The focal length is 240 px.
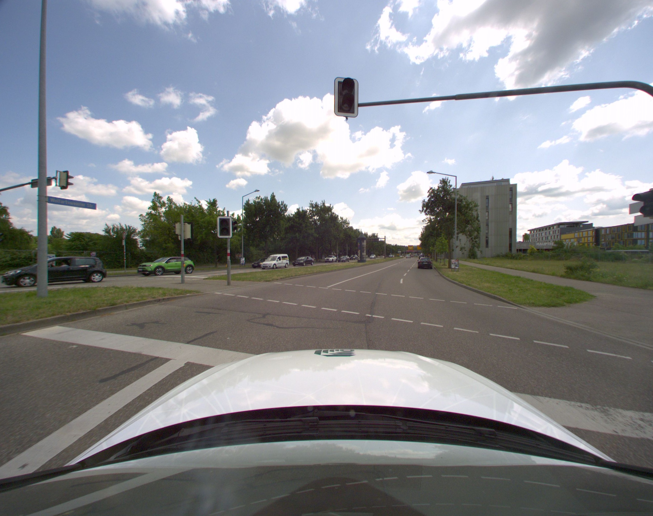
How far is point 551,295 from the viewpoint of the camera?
30.9 ft

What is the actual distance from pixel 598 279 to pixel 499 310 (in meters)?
12.5

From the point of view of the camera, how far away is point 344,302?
7959mm

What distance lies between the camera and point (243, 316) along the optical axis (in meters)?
5.86

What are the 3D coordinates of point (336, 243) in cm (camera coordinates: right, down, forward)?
(146, -345, 6657)

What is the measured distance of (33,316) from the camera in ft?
16.2

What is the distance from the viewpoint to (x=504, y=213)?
76707 mm

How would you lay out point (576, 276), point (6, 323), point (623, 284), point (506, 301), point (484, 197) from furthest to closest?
point (484, 197)
point (576, 276)
point (623, 284)
point (506, 301)
point (6, 323)

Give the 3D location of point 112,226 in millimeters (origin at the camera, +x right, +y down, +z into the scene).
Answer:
(-22038, -2982, 24648)

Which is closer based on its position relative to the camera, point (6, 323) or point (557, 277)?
point (6, 323)

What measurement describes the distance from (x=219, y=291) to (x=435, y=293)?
8.78 meters

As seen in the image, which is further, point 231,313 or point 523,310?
point 523,310

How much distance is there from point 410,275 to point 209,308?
52.7ft

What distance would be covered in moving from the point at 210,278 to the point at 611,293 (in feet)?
63.4

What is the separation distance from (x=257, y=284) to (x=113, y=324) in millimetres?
6735

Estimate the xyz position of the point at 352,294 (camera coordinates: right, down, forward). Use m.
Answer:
(0.85, 1.47, 9.67)

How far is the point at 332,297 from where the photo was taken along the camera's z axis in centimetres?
866

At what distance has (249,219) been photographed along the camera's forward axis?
35.9m

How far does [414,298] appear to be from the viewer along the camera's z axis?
353 inches

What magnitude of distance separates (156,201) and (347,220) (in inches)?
2097

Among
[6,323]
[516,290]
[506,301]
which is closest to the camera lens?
[6,323]

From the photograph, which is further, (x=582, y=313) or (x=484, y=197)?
(x=484, y=197)

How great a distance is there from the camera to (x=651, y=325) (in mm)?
5766
